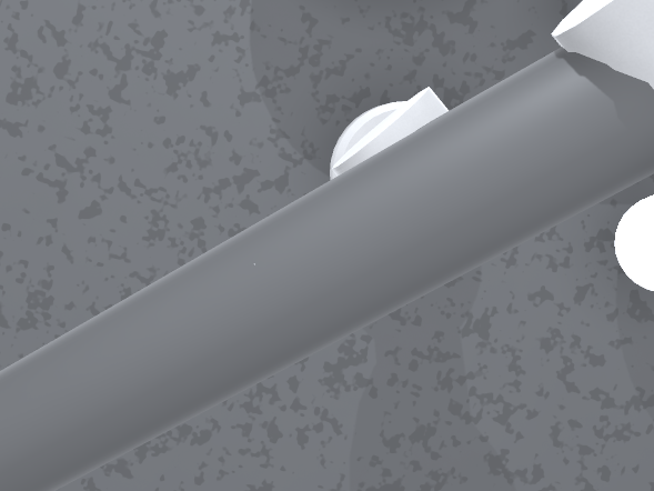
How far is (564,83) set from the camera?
293mm

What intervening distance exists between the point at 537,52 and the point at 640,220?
114 millimetres

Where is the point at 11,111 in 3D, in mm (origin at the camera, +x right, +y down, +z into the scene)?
(-183, -78, 580)

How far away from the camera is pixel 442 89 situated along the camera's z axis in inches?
23.33

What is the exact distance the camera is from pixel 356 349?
607 millimetres

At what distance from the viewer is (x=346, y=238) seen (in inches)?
12.11

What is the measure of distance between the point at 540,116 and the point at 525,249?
32.0cm

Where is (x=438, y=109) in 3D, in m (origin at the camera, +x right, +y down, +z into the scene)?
(0.052, -0.064, 0.478)

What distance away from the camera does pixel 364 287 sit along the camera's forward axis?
31.0 cm

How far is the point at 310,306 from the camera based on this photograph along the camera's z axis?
0.313 metres

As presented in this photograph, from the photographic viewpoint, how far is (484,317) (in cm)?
60.9

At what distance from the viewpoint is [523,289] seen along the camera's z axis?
608mm

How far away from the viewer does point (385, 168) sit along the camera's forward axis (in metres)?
0.310

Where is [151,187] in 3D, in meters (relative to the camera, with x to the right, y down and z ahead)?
(-0.103, -0.034, 0.589)
